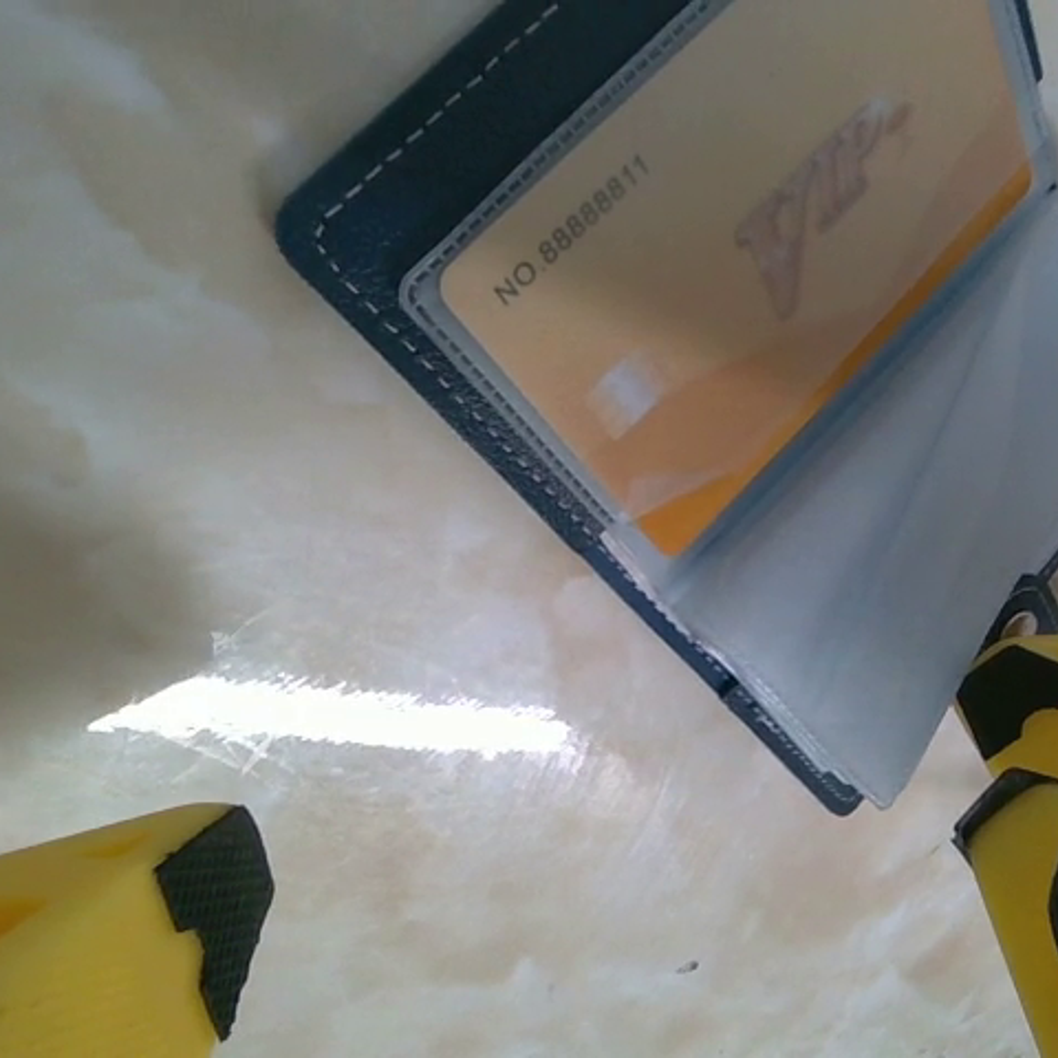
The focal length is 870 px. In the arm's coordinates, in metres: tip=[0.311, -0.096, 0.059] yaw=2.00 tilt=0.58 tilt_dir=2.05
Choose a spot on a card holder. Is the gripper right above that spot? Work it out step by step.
Card holder: pixel (344, 217)
Where the gripper would land: (483, 654)
Gap right in the image ≈ -0.013 m
Gap up in the image ≈ 0.062 m
Image right, in the arm's axes = (cos(yaw), sin(yaw)) = (cos(2.00), sin(2.00)) = (-0.416, 0.909)
Image up, in the arm's axes = (-sin(yaw), cos(yaw)) = (-0.909, -0.416)
Move = gap right × image right + gap up × image up = -0.013 × (-0.416, 0.909) + 0.062 × (-0.909, -0.416) = (-0.051, -0.038) m
New position = tip + move = (0.311, -0.096) + (-0.051, -0.038) = (0.260, -0.134) m
Distance to move = √((-0.051)² + (-0.038)²) = 0.064 m
Lined up (within 0.02 m)? 0.064 ≥ 0.02, so no
